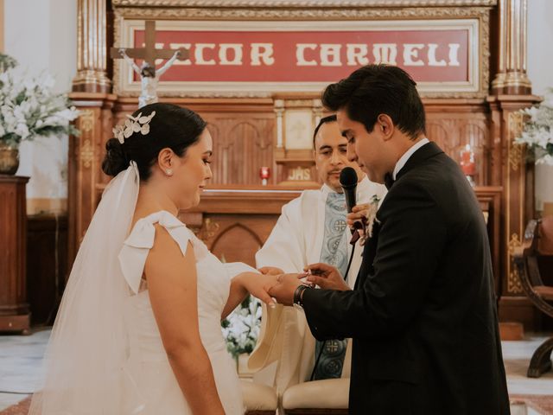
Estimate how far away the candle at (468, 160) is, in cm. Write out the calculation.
Opposite edges: (467, 143), (469, 176)
Real size across the line of sight ≈ 30.9 cm
Apparent size = sqrt((469 - 467)^2 + (176 - 143)^2) = 33 px
Focal length ≈ 790 px
Distance = focal length * real size / apparent size = 790 * 30.9 / 33 = 739.7 cm
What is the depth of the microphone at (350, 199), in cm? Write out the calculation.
Opposite edges: (350, 166), (355, 228)
Real size across the line of sight ≈ 24.0 cm
Apparent size = sqrt((355 - 350)^2 + (228 - 166)^2) = 62 px
Distance = focal length * real size / apparent size = 790 * 24.0 / 62 = 305.8 cm
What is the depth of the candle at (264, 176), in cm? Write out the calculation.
Opposite edges: (265, 166), (265, 185)
Real size across the line of sight ≈ 18.9 cm
Apparent size = 185 - 166 = 19 px
Distance = focal length * real size / apparent size = 790 * 18.9 / 19 = 785.8 cm
